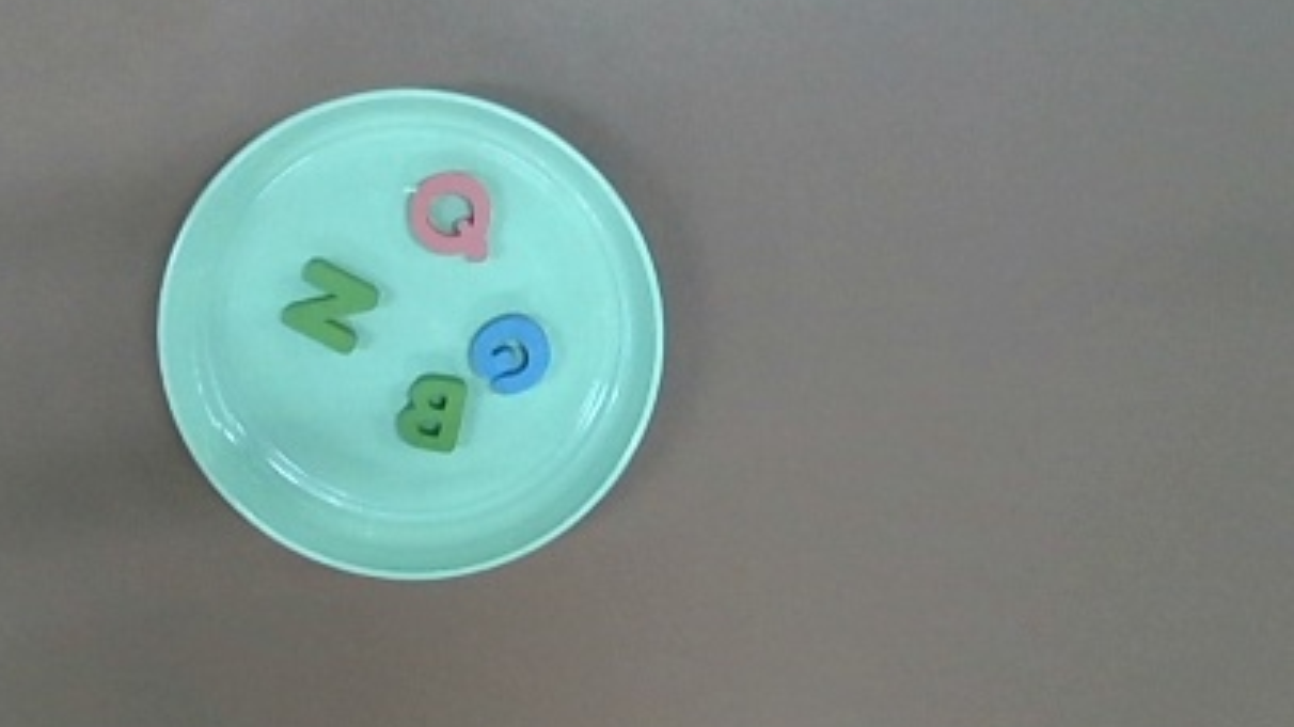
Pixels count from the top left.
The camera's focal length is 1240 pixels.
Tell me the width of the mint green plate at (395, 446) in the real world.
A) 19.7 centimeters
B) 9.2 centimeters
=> A)
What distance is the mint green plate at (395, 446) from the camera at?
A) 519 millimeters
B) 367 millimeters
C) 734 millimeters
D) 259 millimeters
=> A)
